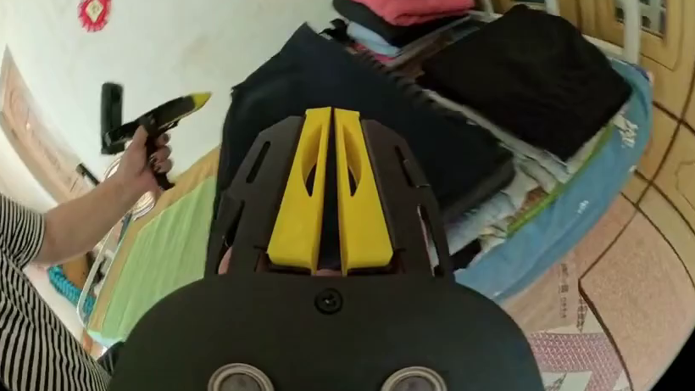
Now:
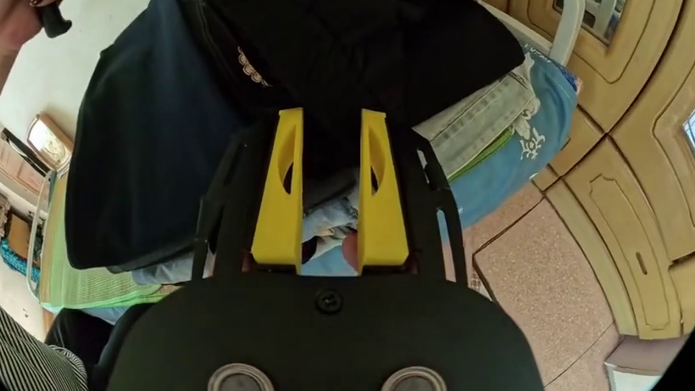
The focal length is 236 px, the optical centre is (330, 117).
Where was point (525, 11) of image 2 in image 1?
[594, 29]
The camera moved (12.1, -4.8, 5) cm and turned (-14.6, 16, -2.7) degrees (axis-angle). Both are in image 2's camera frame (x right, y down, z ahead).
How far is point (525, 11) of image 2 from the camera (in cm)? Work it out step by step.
In image 1: (594, 29)
Lens distortion: too large to triangulate
Estimated depth ≈ 36.5 cm
